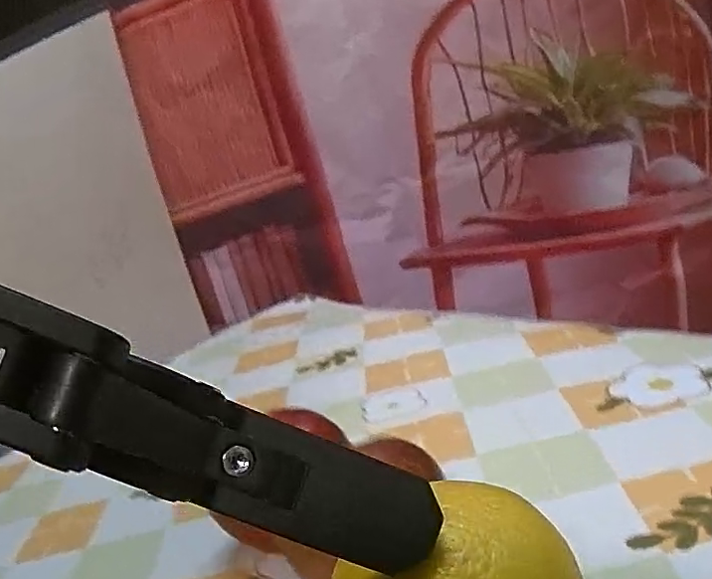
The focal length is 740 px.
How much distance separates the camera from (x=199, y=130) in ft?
3.080

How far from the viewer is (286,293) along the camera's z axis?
985 millimetres

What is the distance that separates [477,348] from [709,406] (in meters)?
0.189

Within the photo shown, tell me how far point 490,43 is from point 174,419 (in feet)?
2.861

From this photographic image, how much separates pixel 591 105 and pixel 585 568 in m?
0.769

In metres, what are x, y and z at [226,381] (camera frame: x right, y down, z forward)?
(-0.103, 0.070, 0.580)

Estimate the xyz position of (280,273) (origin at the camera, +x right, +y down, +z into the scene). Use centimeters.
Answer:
(-9.9, -2.3, 98.1)

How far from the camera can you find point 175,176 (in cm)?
95.6

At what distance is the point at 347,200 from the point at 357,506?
0.847 metres

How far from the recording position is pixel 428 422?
0.407 metres

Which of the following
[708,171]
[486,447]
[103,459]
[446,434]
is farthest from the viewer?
[708,171]

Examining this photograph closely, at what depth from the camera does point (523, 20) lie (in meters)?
0.882

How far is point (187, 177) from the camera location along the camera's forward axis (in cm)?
95.6

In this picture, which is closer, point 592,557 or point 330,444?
point 330,444

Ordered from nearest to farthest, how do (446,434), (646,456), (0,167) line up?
(646,456)
(446,434)
(0,167)

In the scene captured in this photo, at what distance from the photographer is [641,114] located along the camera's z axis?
2.953ft

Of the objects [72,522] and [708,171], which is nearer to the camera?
[72,522]

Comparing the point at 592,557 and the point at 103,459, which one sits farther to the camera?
the point at 592,557

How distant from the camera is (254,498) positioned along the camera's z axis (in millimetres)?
116

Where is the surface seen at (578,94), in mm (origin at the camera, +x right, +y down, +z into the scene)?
(270, -259, 901)

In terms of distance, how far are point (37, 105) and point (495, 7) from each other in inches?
32.60

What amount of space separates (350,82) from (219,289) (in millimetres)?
318

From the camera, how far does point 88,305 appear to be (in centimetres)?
133.4
